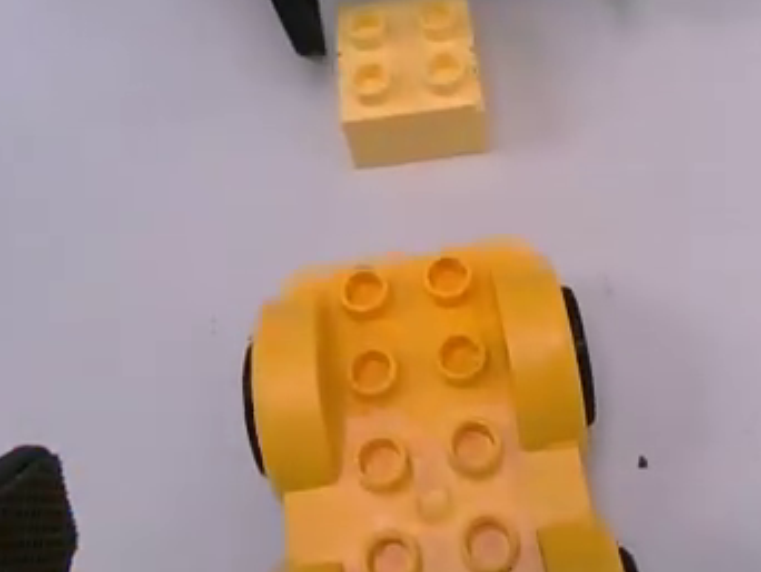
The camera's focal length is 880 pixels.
If a pointer landed on the wheel at (588, 379) when it was meant for the yellow block at (410, 74), which direction would correct it, right or left?
=> Left
Is it wrong to say that the wheel at (588, 379) sits left of the yellow block at (410, 74) from the camera's point of view?
=> Yes
